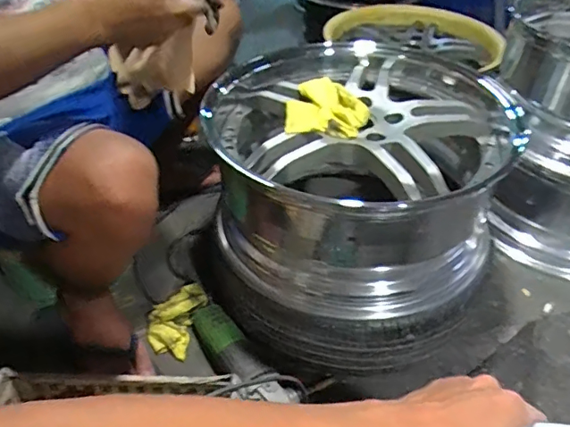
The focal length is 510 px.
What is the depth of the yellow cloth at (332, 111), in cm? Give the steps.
Edge pixels: (285, 110), (369, 111)
True size ≈ 14.0 cm
Apparent size = √((369 - 285)² + (111 - 110)²) = 84 px
Distance from the camera = focal length × true size / apparent size = 510 × 14.0 / 84 = 85.0 cm
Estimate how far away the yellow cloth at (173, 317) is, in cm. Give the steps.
Edge pixels: (189, 283), (161, 354)
True size ≈ 14.1 cm
Apparent size = √((189 - 161)² + (354 - 283)²) = 76 px
Distance from the camera = focal length × true size / apparent size = 510 × 14.1 / 76 = 94.6 cm
